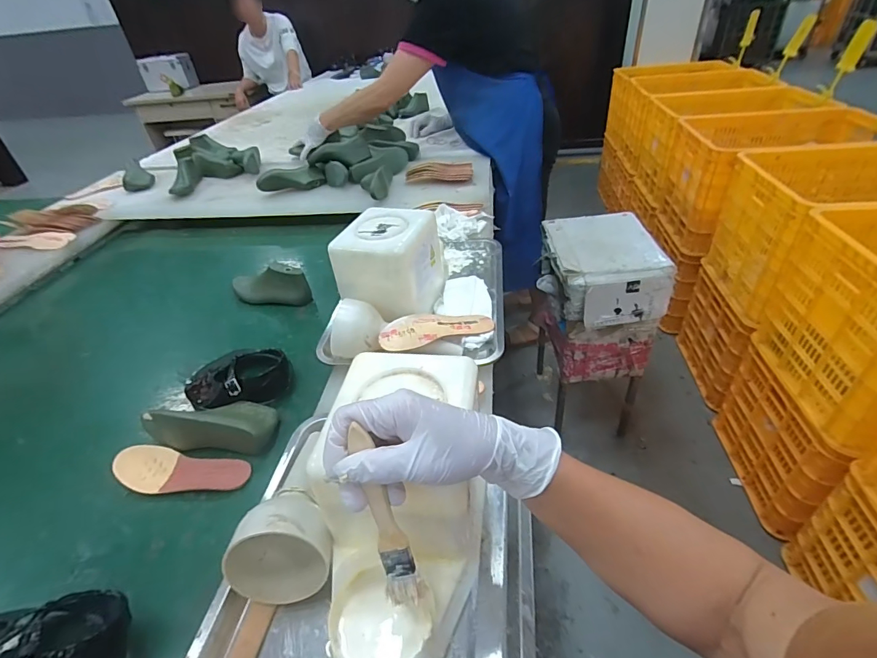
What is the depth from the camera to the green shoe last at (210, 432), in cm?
61.5
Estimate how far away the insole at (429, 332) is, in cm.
66.0
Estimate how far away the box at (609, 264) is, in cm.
118.3
